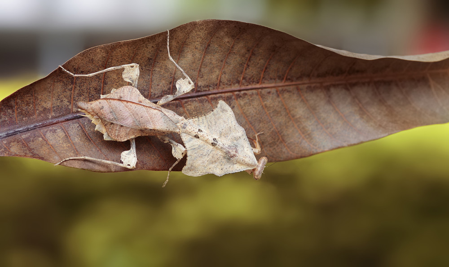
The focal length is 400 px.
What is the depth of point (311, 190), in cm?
12.6
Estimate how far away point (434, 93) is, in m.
0.147
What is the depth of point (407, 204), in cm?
12.2
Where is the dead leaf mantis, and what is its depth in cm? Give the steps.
Location: (152, 118)
Edges: (60, 66), (267, 159)
Apparent size = sqrt((267 - 60)^2 + (159 - 66)^2) = 227 px
True size ≈ 7.3 cm
Depth = focal length * true size / apparent size = 400 * 7.3 / 227 = 12.9 cm
